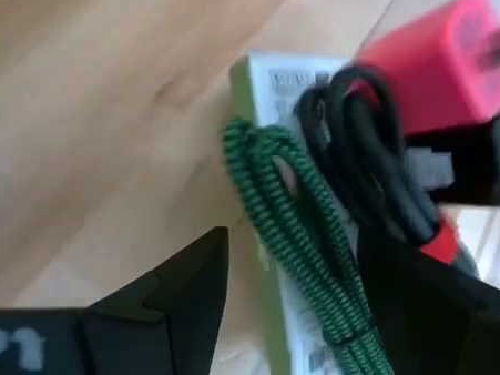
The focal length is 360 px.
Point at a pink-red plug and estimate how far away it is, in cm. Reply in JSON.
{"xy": [439, 56], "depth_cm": 10.2}
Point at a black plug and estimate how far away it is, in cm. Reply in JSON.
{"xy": [495, 156], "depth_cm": 11.3}
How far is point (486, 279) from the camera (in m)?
0.257
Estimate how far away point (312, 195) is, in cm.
10.7
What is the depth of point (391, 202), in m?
0.108
